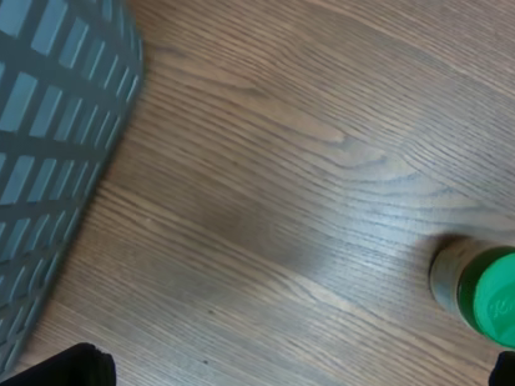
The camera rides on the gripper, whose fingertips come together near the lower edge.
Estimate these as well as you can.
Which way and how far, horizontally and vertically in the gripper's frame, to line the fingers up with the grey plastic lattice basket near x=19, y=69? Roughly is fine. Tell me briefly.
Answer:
Go 11 centimeters left and 6 centimeters up.
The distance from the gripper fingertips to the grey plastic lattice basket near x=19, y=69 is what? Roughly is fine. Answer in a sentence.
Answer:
From the end effector fingertips to the grey plastic lattice basket near x=19, y=69 it is 17 centimeters.
